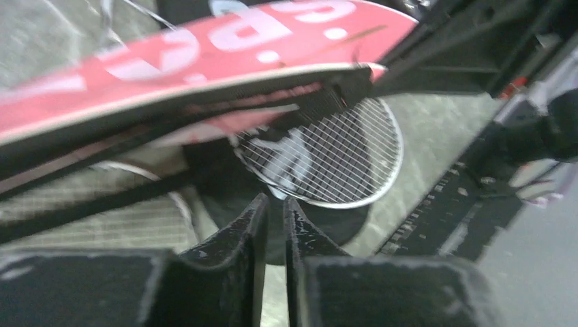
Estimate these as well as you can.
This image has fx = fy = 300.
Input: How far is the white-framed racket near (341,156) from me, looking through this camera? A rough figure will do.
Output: About 39 centimeters.
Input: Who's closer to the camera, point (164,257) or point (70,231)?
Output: Point (164,257).
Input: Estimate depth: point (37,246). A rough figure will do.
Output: About 29 centimeters.
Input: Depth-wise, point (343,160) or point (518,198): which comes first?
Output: Point (343,160).
